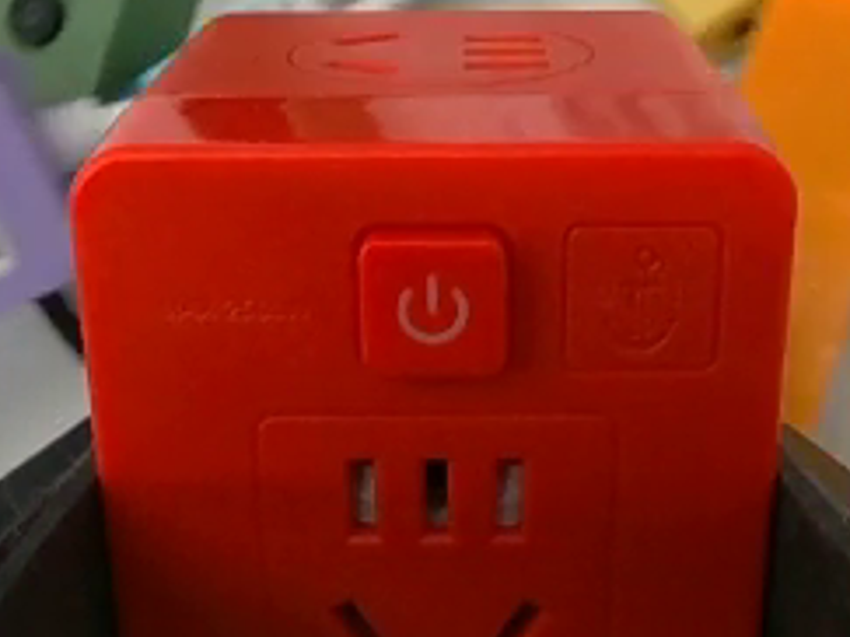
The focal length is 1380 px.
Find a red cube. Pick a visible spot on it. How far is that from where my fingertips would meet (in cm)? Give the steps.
Where the fingertips would meet: pixel (441, 443), depth ≈ 14.9 cm
Red cube: pixel (428, 411), depth ≈ 11.4 cm
Forward = object depth - fingertip depth = 11.4 - 14.9 = -3.5 cm
Right of the fingertips ≈ -0.1 cm
Down from the fingertips ≈ -0.7 cm
Distance = √(forward² + right² + down²) = √((-3.5)² + (-0.1)² + (-0.7)²) = 3.6 cm
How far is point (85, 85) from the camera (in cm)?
32.3
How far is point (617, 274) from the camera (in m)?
0.111
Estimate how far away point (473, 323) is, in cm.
11.0
